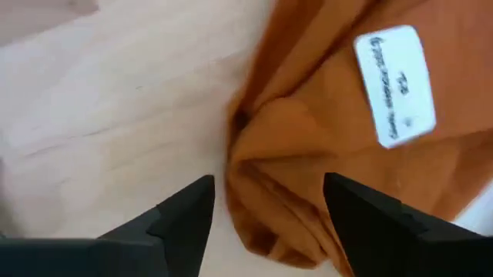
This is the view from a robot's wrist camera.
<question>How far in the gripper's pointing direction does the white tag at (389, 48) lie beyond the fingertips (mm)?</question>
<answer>approximately 22 millimeters</answer>
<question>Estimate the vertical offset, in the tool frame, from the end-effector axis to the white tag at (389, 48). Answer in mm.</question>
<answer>up by 56 millimeters</answer>
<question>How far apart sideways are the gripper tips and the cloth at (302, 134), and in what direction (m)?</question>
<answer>right by 0.015 meters</answer>
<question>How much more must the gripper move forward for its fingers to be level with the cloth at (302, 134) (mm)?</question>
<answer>approximately 13 millimeters</answer>
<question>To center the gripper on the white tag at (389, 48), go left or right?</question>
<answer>right</answer>
